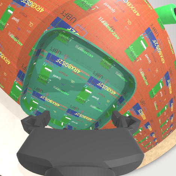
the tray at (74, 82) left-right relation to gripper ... Left
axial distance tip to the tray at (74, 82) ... 4.7 in
